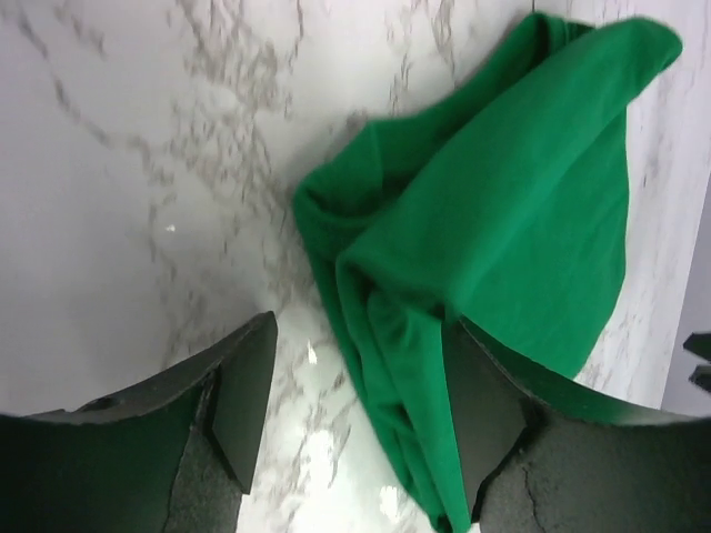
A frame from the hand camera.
Relative to the gripper, the green cloth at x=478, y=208 is on the right.
In the pointing direction, the distance still to close between the jaws and the green cloth is 2.6 cm.
